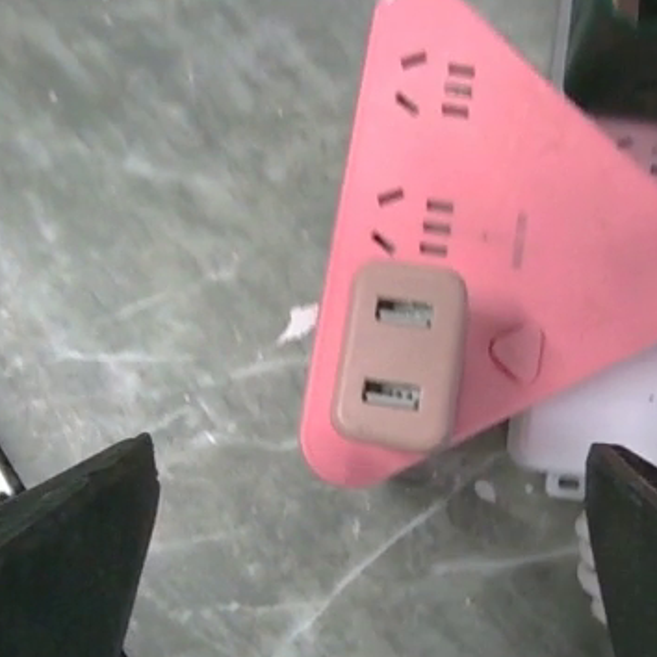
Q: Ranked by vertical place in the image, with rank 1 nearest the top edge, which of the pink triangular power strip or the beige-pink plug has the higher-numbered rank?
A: the beige-pink plug
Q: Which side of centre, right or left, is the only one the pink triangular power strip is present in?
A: right
